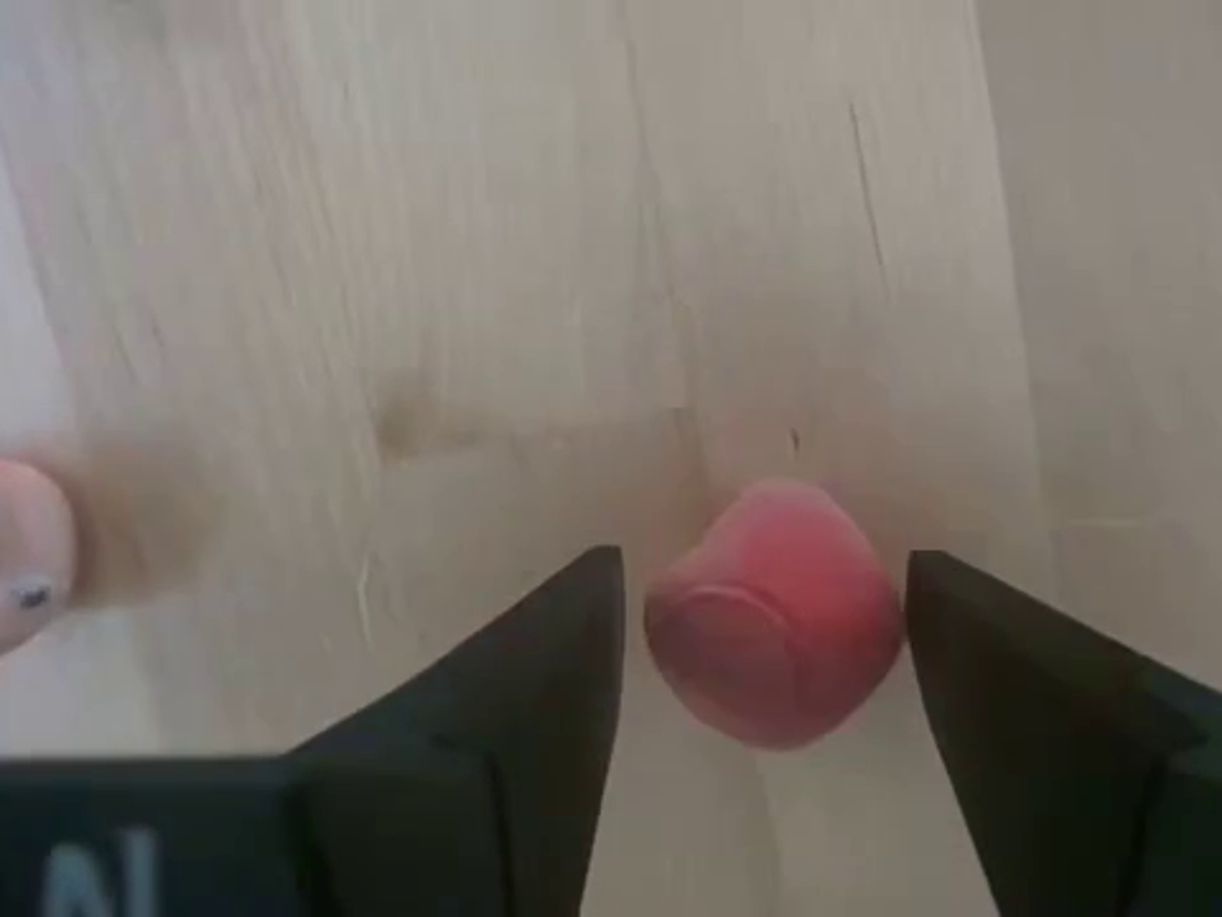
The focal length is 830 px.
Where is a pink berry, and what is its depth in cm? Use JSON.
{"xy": [775, 615], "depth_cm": 9.8}
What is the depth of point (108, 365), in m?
0.12
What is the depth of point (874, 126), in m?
0.11
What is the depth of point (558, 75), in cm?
11.3
